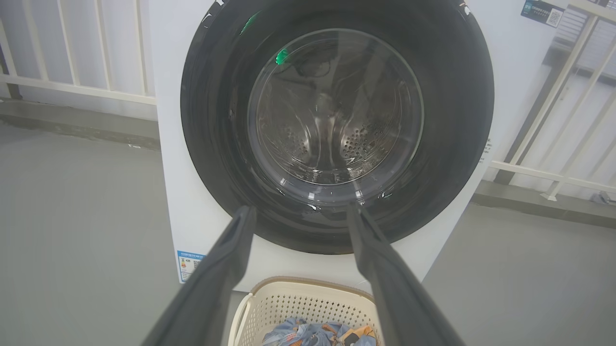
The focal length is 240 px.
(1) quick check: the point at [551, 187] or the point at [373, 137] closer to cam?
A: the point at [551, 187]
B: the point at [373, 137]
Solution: B
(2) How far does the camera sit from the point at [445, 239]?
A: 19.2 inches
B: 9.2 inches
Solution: A
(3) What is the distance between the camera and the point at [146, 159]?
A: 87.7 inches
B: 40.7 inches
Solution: B
